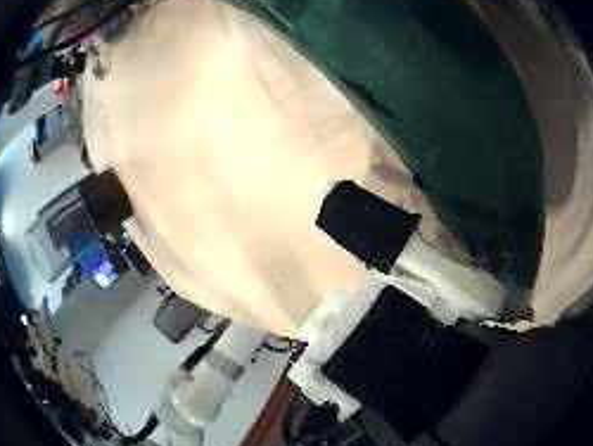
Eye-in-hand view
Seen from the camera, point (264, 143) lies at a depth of 3.4 inches.
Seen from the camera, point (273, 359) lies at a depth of 57.4 inches.
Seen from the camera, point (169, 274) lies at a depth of 17.2 inches.
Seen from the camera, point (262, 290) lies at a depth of 7.4 inches.
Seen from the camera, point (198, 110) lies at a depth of 3.6 inches.
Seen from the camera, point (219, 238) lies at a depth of 6.5 inches.
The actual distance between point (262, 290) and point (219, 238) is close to 2.9 inches.
